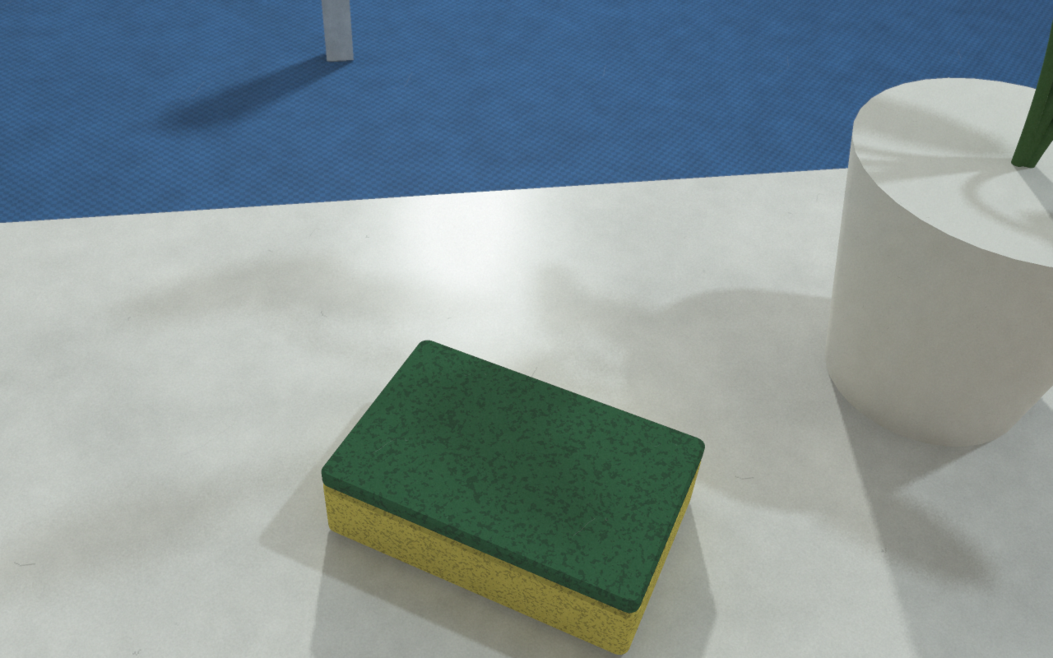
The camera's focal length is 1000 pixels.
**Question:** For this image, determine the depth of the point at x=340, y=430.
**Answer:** 36.1 centimetres

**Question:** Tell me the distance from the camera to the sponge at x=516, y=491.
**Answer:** 30.8 centimetres

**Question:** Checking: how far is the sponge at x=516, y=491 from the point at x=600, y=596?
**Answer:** 4.2 centimetres

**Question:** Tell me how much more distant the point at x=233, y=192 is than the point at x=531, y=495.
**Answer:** 122.5 centimetres

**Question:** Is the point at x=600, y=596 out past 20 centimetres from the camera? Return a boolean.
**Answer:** true

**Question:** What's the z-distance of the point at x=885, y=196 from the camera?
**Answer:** 31.5 centimetres

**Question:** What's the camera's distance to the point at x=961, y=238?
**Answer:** 30.0 centimetres

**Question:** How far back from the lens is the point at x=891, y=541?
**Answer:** 34.0 centimetres

